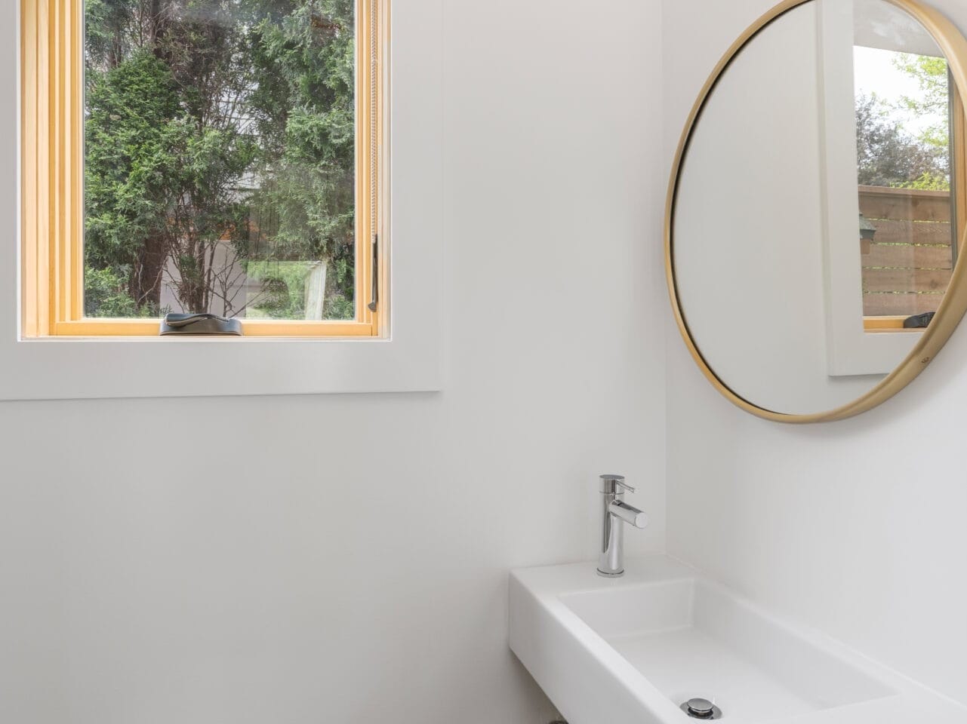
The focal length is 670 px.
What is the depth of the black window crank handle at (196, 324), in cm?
117.8
